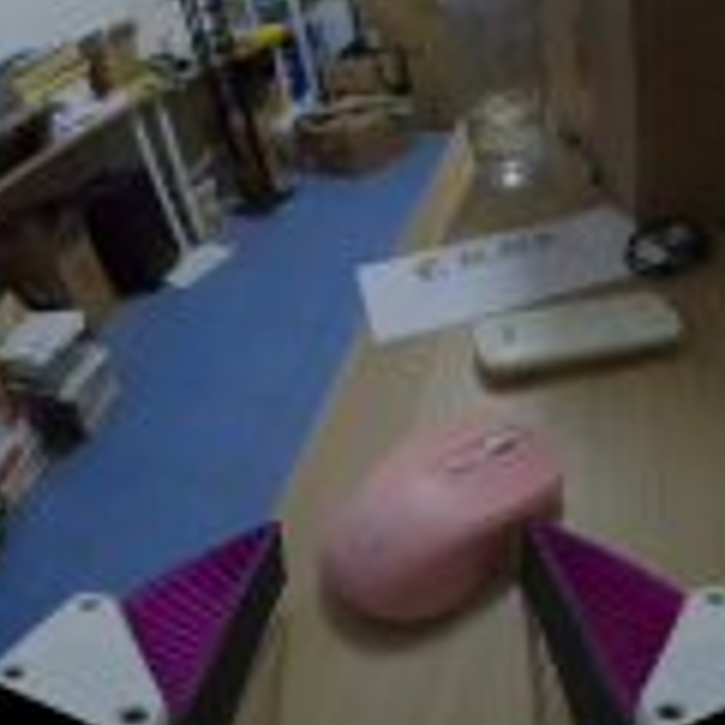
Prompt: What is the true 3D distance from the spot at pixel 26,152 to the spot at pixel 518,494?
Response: Roughly 190.3 cm.

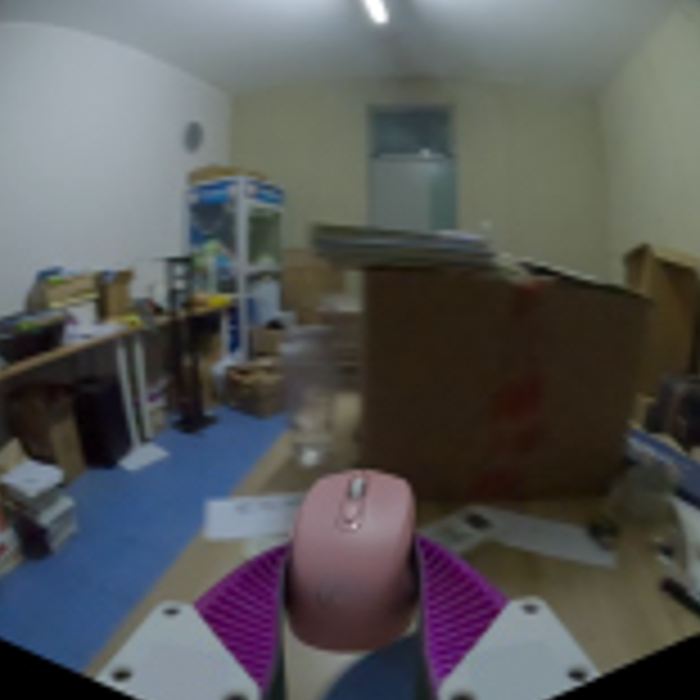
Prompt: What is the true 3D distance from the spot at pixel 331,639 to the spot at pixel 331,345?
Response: Roughly 51.6 cm.

